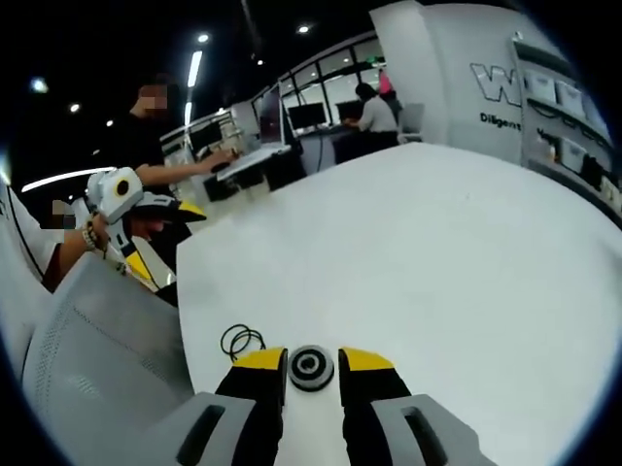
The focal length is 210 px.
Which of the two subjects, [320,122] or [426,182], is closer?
[426,182]

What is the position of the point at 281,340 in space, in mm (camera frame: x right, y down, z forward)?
(-35, 103, 207)

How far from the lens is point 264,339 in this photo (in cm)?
21.1

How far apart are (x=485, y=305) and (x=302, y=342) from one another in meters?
0.214

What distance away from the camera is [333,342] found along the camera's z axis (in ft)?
0.632

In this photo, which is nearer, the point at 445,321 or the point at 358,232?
the point at 445,321

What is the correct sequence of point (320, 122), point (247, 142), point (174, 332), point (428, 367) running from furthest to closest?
point (247, 142), point (320, 122), point (174, 332), point (428, 367)

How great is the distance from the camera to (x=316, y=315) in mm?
226

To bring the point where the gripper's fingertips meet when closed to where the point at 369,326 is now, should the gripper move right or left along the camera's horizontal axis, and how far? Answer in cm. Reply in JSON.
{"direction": "right", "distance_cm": 5.4}

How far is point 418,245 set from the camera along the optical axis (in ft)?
0.916

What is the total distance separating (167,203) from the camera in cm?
24.1

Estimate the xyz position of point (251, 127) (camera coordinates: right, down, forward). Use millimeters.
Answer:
(-1601, -3058, 4464)

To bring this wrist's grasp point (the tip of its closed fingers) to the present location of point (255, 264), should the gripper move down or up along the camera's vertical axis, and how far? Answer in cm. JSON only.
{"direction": "up", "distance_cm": 3.2}

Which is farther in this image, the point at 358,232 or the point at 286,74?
the point at 286,74

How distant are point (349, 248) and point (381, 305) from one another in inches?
4.64

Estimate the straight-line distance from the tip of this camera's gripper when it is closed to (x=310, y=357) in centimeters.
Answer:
5.4

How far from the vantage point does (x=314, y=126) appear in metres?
2.488

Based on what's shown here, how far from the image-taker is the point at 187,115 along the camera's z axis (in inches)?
137.04

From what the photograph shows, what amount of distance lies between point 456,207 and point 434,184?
125 millimetres

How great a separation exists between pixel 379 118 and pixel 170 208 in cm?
203.0

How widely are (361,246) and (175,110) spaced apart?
202.99 inches

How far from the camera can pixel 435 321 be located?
0.177 m

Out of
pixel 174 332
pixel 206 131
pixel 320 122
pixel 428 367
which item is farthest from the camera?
pixel 206 131

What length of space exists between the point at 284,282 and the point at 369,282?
117 millimetres

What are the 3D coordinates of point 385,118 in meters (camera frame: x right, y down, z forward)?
(0.701, -1.251, 1.639)

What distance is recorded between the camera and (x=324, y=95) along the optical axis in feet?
10.950

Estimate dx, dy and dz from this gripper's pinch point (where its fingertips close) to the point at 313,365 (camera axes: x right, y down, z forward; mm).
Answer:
(-4, 42, 32)
